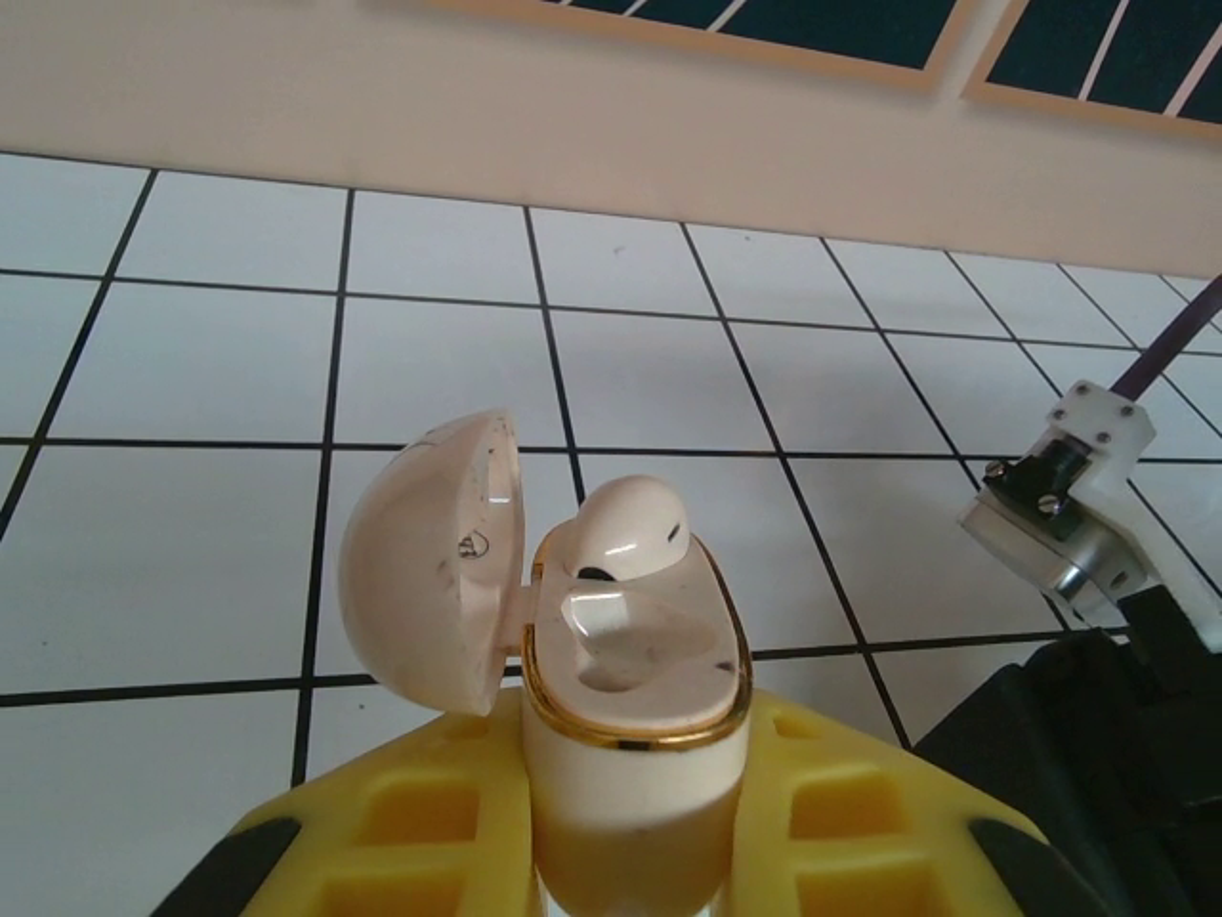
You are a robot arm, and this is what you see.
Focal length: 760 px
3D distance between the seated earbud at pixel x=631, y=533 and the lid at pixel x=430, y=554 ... 3.2 cm
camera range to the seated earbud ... 8.8 cm
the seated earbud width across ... 1.5 cm
